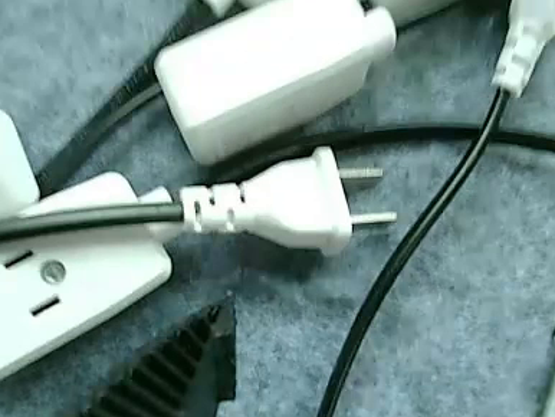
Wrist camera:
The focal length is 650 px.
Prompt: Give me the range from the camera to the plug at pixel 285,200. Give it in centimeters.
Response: About 14.2 cm from the camera.

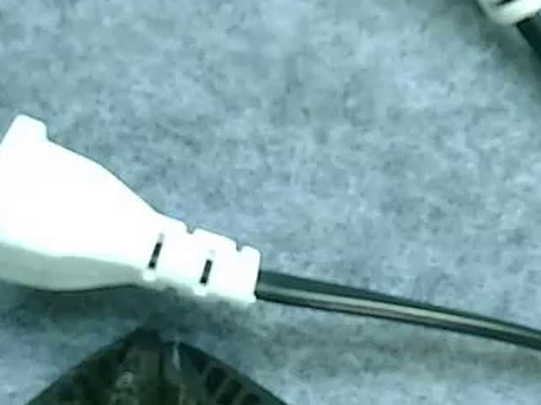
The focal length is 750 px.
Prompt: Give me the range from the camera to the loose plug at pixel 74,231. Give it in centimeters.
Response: About 12.3 cm from the camera.

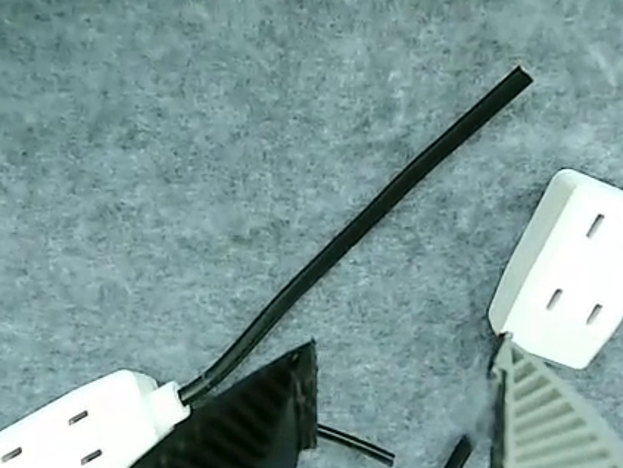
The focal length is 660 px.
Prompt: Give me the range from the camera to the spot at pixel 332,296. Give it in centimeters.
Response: About 19.2 cm from the camera.

